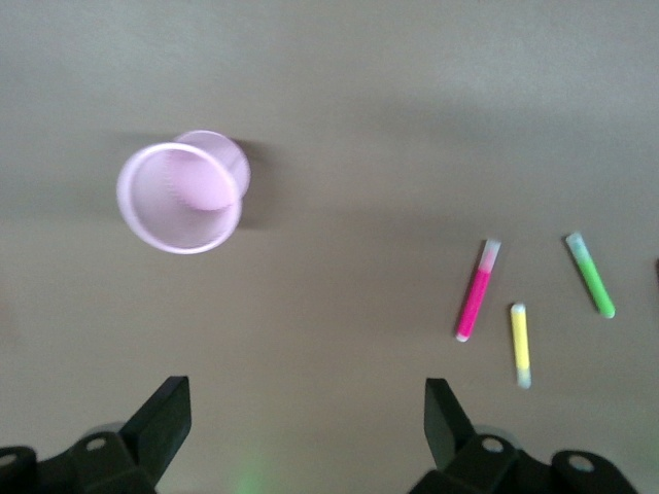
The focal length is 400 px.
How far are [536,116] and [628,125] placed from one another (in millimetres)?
98

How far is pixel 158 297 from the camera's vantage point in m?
0.443

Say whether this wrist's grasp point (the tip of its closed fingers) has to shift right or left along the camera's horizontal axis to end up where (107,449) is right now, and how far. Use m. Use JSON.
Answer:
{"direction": "left", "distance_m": 0.049}

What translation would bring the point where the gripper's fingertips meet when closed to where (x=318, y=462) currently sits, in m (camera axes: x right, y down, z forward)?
(-0.010, 0.238, 0.399)

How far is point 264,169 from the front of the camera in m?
0.392

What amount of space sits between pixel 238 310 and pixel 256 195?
13.8cm

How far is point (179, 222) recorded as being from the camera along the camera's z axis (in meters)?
0.348

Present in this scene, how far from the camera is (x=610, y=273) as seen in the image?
468 mm

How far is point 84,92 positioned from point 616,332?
2.139 ft

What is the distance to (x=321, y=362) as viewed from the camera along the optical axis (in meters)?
0.492

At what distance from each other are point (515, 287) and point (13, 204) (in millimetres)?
543

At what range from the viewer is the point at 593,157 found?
410 mm

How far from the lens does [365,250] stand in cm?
43.5

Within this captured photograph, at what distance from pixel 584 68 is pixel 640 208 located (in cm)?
17.4

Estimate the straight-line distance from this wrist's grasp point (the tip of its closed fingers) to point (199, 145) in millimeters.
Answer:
224

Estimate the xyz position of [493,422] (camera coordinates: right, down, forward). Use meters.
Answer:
(0.225, 0.239, 0.554)

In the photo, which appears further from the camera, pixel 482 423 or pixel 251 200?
pixel 482 423

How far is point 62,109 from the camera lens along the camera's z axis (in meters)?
0.359

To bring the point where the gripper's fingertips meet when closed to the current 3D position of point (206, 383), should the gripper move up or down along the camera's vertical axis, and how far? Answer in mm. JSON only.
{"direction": "down", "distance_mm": 102}

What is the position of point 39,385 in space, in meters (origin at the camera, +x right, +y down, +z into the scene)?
(-0.356, 0.163, 0.480)

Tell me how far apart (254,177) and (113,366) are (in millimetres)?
293

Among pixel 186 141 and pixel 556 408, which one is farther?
pixel 556 408

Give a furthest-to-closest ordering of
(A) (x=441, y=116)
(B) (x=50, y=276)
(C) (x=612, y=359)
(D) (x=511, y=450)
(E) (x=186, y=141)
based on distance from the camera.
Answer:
(C) (x=612, y=359) > (B) (x=50, y=276) > (A) (x=441, y=116) > (E) (x=186, y=141) > (D) (x=511, y=450)

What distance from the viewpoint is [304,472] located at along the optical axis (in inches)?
22.44

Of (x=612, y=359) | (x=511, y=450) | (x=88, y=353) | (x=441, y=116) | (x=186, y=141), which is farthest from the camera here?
(x=612, y=359)

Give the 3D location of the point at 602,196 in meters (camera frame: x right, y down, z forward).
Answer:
(0.292, -0.060, 0.428)
